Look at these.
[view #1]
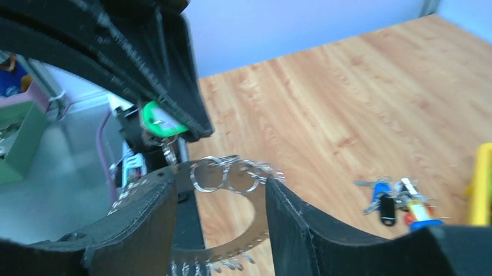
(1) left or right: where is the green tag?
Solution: left
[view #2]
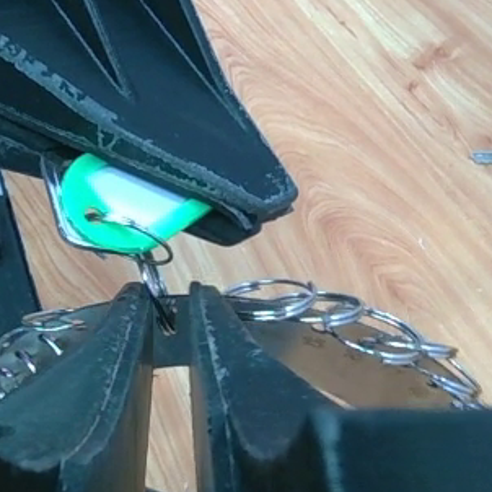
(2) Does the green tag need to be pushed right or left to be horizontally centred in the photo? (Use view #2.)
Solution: right
